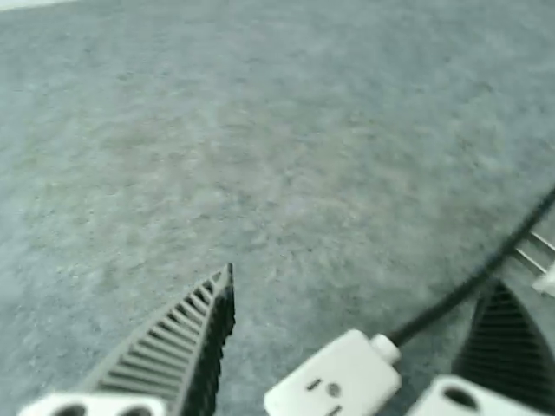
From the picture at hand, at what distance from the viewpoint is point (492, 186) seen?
0.666 ft

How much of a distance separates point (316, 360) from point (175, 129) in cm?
18.2

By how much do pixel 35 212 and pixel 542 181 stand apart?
0.297 metres

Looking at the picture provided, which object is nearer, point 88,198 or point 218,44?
point 88,198

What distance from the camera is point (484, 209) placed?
0.198 meters

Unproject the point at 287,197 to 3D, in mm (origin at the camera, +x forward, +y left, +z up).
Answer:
(224, -7, 7)

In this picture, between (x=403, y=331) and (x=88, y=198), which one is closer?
(x=403, y=331)

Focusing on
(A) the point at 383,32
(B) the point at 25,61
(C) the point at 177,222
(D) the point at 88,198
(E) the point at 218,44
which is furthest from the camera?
(B) the point at 25,61

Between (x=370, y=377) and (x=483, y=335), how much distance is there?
2.75 inches

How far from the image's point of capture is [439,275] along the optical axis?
0.186 m

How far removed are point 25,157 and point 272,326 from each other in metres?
0.224

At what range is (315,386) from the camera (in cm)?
15.0

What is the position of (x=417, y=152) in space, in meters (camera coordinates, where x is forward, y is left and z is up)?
(0.222, -0.080, 0.032)

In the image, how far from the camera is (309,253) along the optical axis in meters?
0.204

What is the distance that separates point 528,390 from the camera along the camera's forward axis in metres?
0.074

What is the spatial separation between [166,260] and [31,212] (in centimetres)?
10.8

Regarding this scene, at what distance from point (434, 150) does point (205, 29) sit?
209 millimetres

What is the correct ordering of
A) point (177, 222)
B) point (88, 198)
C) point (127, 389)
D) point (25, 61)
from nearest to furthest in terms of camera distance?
point (127, 389), point (177, 222), point (88, 198), point (25, 61)

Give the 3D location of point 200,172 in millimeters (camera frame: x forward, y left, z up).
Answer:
(246, 47, 23)

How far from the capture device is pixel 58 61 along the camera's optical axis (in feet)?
1.106

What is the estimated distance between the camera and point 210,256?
0.703 ft

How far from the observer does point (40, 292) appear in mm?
225

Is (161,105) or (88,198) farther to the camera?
(161,105)
